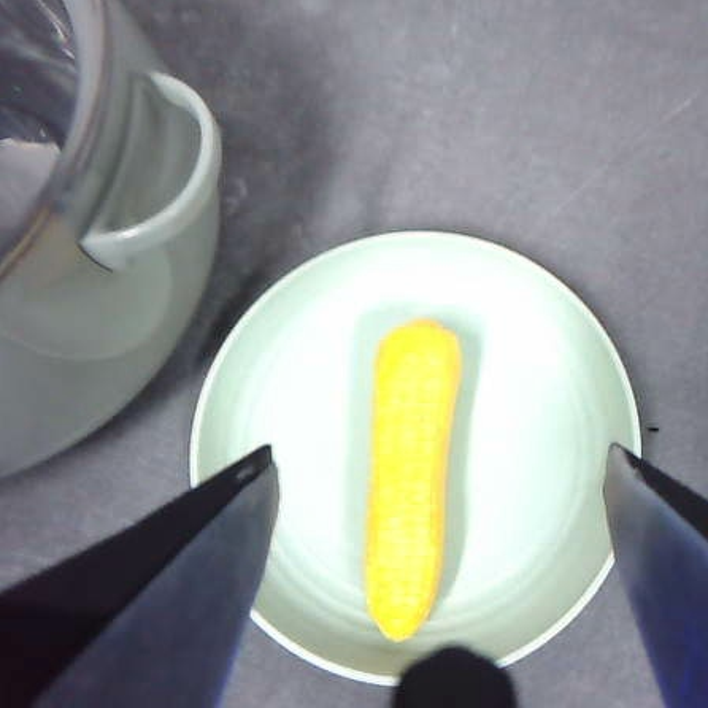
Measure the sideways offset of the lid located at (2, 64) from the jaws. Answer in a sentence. Seen from the wrist camera, the lid located at (2, 64) is offset from the fingertips by 0.21 metres to the left.
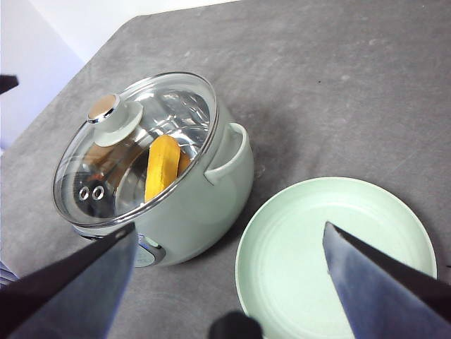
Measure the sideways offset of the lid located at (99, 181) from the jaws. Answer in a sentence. Seen from the wrist camera, the lid located at (99, 181) is offset from the fingertips by 0.19 metres to the left.
